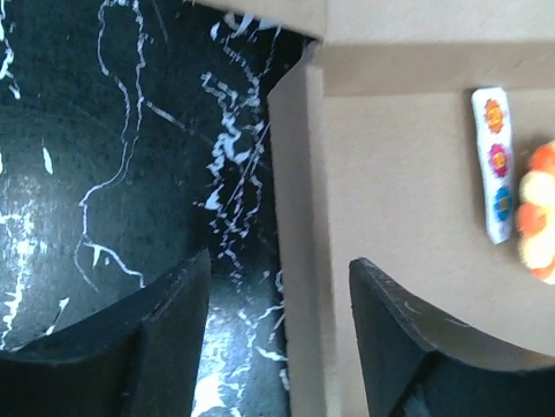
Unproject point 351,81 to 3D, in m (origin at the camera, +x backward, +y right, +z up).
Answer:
(-0.177, 0.029, 0.050)

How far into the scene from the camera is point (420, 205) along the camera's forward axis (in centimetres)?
21.4

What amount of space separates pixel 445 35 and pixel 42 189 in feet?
0.520

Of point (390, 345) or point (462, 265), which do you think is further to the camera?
point (462, 265)

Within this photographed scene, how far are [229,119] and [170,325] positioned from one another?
0.362ft

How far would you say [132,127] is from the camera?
0.184 m

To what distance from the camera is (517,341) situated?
23.5 centimetres

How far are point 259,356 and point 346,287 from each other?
0.167 ft

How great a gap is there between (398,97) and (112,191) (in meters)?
0.133

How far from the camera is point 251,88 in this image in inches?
7.60

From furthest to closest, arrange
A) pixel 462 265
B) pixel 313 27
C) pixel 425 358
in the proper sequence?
pixel 462 265 → pixel 313 27 → pixel 425 358

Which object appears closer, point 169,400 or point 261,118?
point 169,400

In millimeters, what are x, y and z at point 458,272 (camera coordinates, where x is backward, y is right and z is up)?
(-222, 91, -32)

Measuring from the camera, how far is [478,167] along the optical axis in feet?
0.720

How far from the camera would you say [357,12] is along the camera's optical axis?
0.134 metres

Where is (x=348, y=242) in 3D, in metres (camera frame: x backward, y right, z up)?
(-0.207, 0.033, -0.016)

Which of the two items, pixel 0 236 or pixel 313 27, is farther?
pixel 0 236

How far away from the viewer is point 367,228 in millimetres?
209

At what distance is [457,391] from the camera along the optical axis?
6.5 cm

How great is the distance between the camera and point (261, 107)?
195 mm

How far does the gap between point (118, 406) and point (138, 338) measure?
0.040 ft

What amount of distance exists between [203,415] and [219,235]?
0.082m

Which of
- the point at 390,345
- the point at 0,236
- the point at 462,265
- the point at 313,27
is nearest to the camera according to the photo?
the point at 390,345
